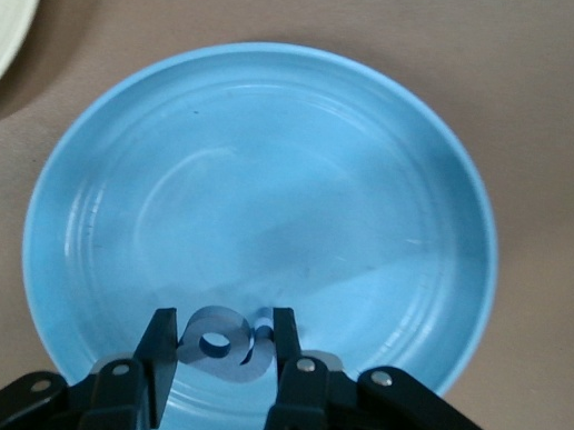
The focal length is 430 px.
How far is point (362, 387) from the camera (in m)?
0.11
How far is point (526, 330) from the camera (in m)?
0.21
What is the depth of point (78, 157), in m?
0.18
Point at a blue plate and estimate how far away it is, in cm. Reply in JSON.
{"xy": [250, 177], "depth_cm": 19.2}
